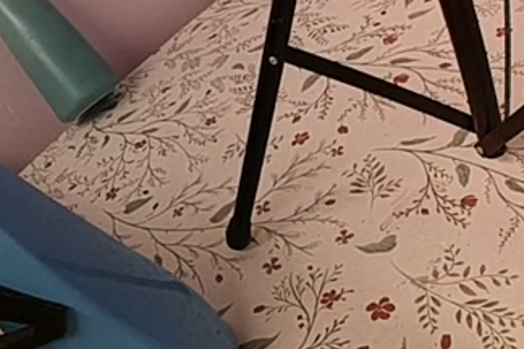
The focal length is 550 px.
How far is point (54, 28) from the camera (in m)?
0.685
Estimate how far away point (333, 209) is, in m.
0.391
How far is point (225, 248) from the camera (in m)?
0.420
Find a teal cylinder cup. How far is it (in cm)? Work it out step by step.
Pixel: (65, 68)
Opposite edges: (23, 66), (75, 28)
Span in pixels = sqrt((75 - 23)**2 + (66 - 28)**2) = 64 px
Physical span ~ 8.6 cm
Distance = focal length * physical span / span in pixels = 550 * 8.6 / 64 = 73.9 cm
